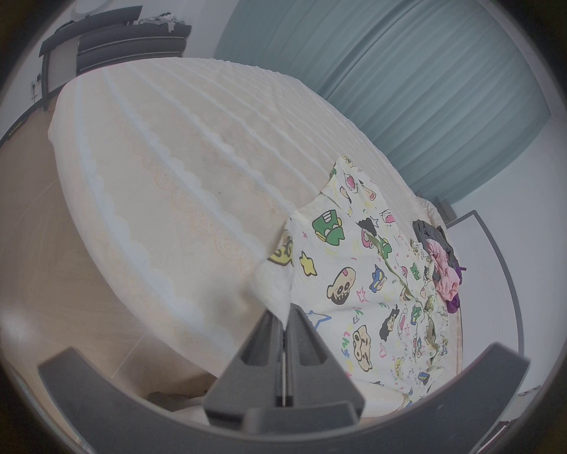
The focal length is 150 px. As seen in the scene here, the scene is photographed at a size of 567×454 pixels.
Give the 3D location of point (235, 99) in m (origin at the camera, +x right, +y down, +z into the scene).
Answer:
(-0.104, -0.280, 0.269)

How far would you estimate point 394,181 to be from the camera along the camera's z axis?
701mm

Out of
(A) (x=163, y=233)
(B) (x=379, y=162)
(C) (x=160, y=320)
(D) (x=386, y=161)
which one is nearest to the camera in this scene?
(C) (x=160, y=320)

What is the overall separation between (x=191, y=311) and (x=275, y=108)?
453mm

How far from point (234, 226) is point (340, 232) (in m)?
0.13

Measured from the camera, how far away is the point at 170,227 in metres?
0.11

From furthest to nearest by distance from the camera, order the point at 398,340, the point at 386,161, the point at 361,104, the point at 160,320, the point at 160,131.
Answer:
1. the point at 361,104
2. the point at 386,161
3. the point at 398,340
4. the point at 160,131
5. the point at 160,320

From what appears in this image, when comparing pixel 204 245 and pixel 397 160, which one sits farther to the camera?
pixel 397 160

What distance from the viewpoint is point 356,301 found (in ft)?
0.51

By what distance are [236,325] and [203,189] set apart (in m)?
0.12

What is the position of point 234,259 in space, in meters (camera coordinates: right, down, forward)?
(-0.041, 0.027, 0.123)

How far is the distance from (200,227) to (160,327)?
8.5cm

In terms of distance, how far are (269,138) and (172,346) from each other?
0.991ft

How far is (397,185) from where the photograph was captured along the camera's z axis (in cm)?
70.4

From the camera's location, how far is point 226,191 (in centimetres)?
15.1

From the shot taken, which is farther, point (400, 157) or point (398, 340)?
point (400, 157)

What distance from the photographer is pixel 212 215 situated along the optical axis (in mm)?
131

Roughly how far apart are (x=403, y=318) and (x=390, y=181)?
0.66 m

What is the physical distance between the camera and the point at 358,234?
205 mm

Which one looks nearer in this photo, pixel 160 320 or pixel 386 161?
pixel 160 320

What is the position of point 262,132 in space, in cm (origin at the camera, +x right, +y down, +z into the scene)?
(-3.6, -17.0, 24.9)

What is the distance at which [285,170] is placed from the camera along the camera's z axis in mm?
225

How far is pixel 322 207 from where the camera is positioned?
19.7cm
